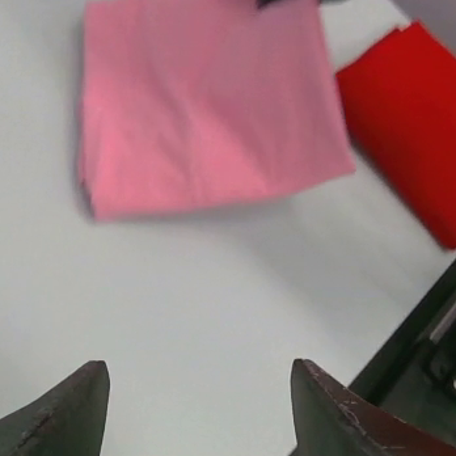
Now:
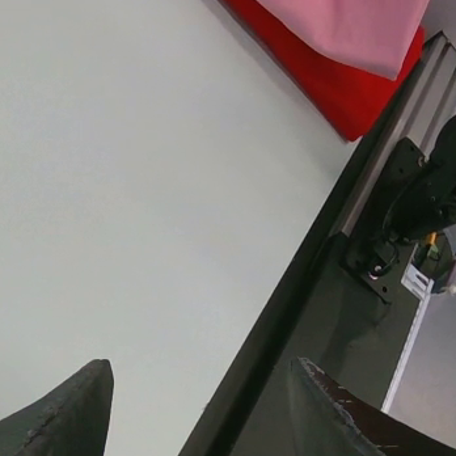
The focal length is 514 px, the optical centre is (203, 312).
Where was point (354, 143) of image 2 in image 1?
[454, 253]
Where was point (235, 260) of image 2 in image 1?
[311, 353]
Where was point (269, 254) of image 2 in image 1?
[347, 352]
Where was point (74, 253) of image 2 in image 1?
[163, 331]
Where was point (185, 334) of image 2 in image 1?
[252, 416]
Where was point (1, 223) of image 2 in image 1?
[109, 300]
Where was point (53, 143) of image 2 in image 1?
[162, 238]
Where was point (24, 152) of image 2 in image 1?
[137, 244]
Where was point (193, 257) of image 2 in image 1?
[270, 346]
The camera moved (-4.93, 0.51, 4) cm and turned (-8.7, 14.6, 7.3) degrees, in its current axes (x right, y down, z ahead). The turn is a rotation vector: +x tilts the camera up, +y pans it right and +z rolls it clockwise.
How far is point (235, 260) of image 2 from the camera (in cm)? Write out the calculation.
Same point in image 1: (311, 353)
Lens distortion: small
Without the rotation = (311, 353) rotated by (8.7, -14.6, -7.3) degrees = (178, 269)
Parallax in x = 178 - 235 = -57 px
Pixels from centre = 178 - 203 = -25 px
Depth = (focal length * move right - pixels from centre * move ahead) / parallax = (514 * (-4.93) - (-25) * 4) / (-57) = (-2534.02 - (-100)) / (-57) = -2434.02 / (-57) = 42.7 cm
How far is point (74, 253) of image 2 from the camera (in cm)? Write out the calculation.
Same point in image 1: (163, 331)
Lens distortion: small
Without the rotation = (163, 331) rotated by (8.7, -14.6, -7.3) degrees = (23, 265)
Parallax in x = 23 - 74 = -51 px
Pixels from centre = 23 - 203 = -180 px
Depth = (focal length * move right - pixels from centre * move ahead) / parallax = (514 * (-4.93) - (-180) * 4) / (-51) = (-2534.02 - (-720)) / (-51) = -1814.02 / (-51) = 35.6 cm
